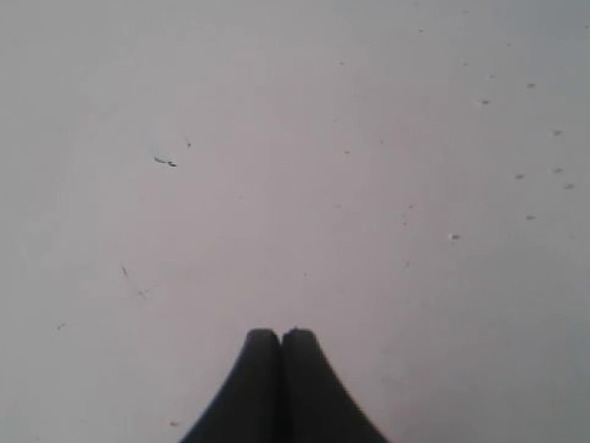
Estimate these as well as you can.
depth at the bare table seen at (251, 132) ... 32 cm
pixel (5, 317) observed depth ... 25 cm
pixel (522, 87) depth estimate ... 33 cm
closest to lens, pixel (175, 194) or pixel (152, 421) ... pixel (152, 421)
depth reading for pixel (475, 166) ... 29 cm
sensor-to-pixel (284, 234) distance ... 27 cm
